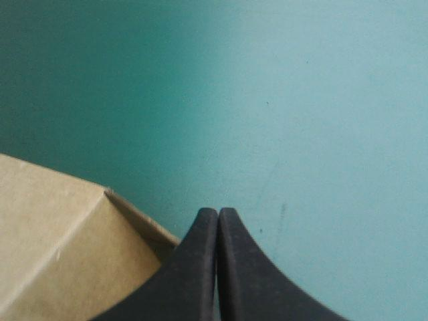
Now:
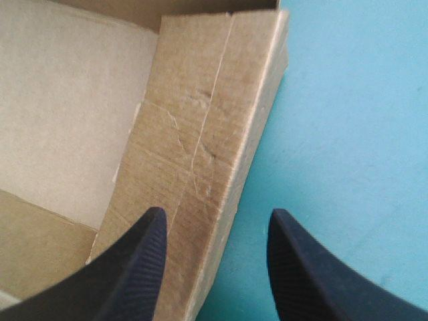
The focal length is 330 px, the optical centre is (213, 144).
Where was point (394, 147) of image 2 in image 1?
[268, 133]
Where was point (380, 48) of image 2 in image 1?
[246, 85]
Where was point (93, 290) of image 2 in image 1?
on the gripper
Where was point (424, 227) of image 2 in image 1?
[298, 171]
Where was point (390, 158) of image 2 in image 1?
[268, 139]
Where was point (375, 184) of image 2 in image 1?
[264, 155]
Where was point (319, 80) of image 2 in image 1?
[219, 108]
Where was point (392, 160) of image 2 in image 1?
[269, 140]
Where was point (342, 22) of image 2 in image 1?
[223, 77]
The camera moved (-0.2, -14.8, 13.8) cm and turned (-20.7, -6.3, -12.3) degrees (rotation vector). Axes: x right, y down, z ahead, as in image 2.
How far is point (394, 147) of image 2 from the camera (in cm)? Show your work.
Match in image 1: (268, 133)
Lens distortion: small
Without the rotation = (268, 133) rotated by (20.7, 6.3, 12.3) degrees = (327, 24)
Parallax in y = 24 − 147 = -123 px
Pixels from centre = 24 − 144 = -120 px
Depth = (focal length × move down − pixels from centre × move ahead) / parallax = (330 × (-14.8) − (-120) × 13.8) / (-123) = (-4884 − (-1656)) / (-123) = -3228 / (-123) = 26.2 cm
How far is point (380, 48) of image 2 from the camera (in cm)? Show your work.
Match in image 1: (246, 85)
Lens distortion: small
Without the rotation = (246, 85) rotated by (20.7, 6.3, 12.3) degrees = (319, -40)
Parallax in y = -40 − 48 = -88 px
Pixels from centre = -40 − 144 = -184 px
Depth = (focal length × move down − pixels from centre × move ahead) / parallax = (330 × (-14.8) − (-184) × 13.8) / (-88) = (-4884 − (-2539.2)) / (-88) = -2344.8 / (-88) = 26.6 cm
